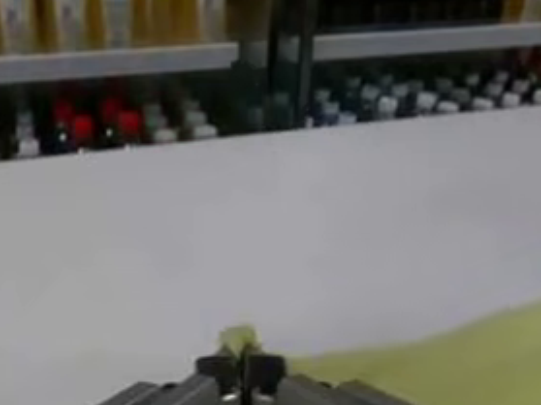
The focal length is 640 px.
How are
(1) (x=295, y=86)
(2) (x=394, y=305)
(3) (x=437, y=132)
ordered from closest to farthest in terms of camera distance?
(2) (x=394, y=305) → (3) (x=437, y=132) → (1) (x=295, y=86)

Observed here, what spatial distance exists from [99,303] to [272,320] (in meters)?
0.086

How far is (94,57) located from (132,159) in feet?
1.664

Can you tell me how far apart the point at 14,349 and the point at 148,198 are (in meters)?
0.152

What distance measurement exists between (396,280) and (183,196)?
145 millimetres

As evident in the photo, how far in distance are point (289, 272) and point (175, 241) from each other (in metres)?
0.069

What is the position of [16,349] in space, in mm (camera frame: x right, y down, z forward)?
(-115, 67, 277)

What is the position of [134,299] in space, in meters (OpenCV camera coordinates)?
(-0.069, 0.049, 0.317)

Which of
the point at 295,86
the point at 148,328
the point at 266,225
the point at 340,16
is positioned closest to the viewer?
the point at 148,328

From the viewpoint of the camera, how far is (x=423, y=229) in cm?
40.3

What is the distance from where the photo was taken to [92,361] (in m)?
0.276

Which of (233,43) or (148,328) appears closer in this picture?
(148,328)

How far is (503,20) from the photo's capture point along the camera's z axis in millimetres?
1213

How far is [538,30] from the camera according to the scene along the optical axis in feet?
3.940

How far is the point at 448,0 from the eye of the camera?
3.763ft

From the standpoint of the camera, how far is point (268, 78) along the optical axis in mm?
948

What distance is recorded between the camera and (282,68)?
3.128 feet

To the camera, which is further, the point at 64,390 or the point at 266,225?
the point at 266,225

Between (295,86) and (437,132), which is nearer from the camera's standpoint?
(437,132)

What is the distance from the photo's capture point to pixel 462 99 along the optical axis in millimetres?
1300

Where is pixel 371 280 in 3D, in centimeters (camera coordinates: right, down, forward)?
(5.3, 4.2, 35.2)

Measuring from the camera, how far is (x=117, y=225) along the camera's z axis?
37.6cm

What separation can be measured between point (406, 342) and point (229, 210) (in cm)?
14.3
